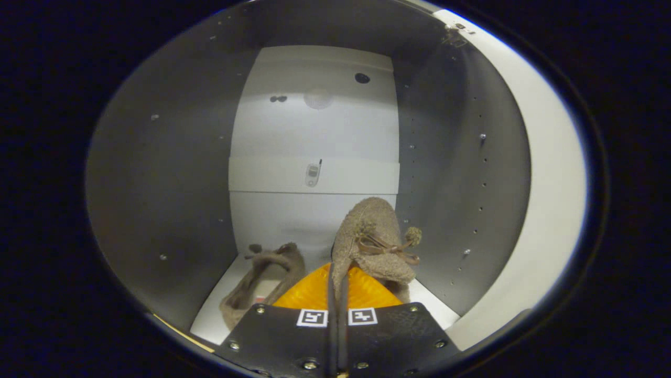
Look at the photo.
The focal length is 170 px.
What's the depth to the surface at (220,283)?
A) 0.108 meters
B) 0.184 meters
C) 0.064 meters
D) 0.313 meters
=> B
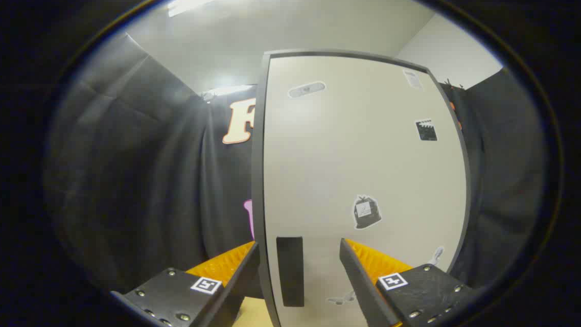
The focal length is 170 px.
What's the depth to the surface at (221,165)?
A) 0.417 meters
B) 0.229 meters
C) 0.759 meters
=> C
